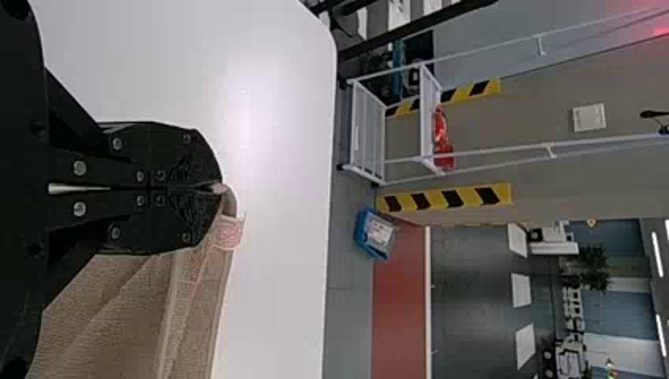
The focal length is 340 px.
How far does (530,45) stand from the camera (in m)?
1.83

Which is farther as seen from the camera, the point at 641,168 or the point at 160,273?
the point at 641,168

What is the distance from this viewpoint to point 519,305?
6.13 meters

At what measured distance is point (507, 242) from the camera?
19.083ft

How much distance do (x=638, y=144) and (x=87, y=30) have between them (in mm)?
1867

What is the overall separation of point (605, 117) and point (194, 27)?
1.86 meters

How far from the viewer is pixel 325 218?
19.13 inches

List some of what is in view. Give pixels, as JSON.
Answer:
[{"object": "small pinkish tag", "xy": [229, 232]}]

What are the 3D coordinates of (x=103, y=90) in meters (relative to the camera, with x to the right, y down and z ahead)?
(-0.199, -0.083, 0.291)

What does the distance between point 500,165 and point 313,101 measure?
1.47 metres

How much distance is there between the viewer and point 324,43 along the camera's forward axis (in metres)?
0.53

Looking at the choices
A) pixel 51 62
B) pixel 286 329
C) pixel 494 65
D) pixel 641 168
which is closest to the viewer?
pixel 51 62

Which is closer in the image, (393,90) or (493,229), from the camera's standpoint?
(393,90)

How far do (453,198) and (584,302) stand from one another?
1372.2cm

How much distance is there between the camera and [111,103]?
0.964 feet

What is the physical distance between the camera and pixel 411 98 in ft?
7.29

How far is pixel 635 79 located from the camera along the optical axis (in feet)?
5.06

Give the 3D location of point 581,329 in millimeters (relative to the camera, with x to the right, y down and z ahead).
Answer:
(8751, 5011, 11994)
